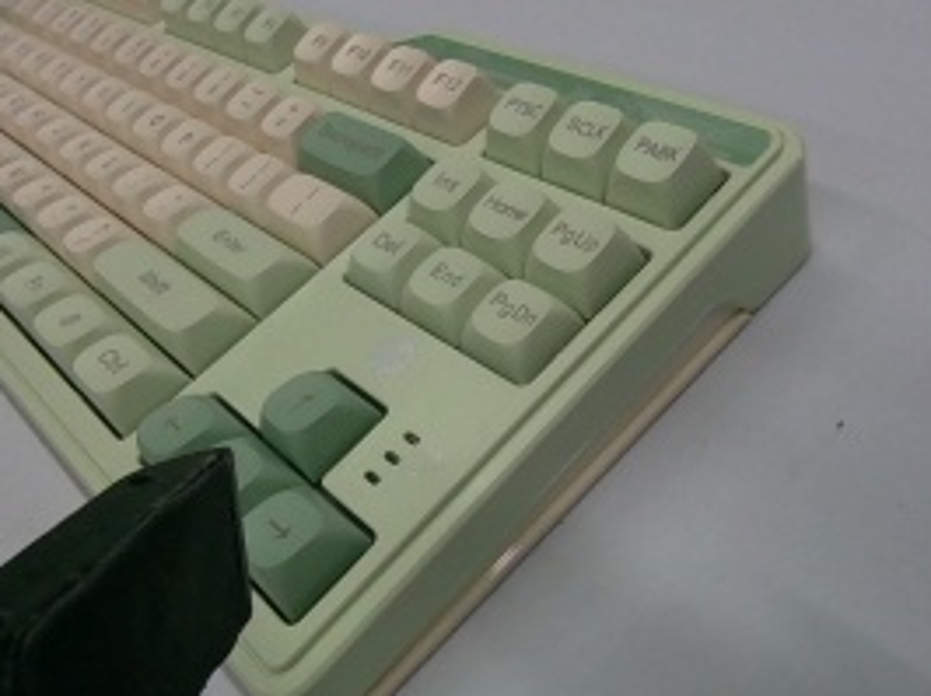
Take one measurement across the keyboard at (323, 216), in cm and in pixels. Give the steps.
Actual size ~ 15.0 cm
Edge pixels: (45, 443), (526, 52)
Size in pixels = sqrt((526 - 45)**2 + (443 - 52)**2) = 620 px
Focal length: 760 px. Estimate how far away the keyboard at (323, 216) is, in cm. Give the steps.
Distance from the camera = focal length * actual size / size in pixels = 760 * 15.0 / 620 = 18.4 cm
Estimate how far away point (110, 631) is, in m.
0.07
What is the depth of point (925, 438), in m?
0.15
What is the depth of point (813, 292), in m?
0.18
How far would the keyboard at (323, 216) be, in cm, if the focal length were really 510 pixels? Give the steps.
Distance from the camera = focal length * actual size / size in pixels = 510 * 15.0 / 620 = 12.3 cm
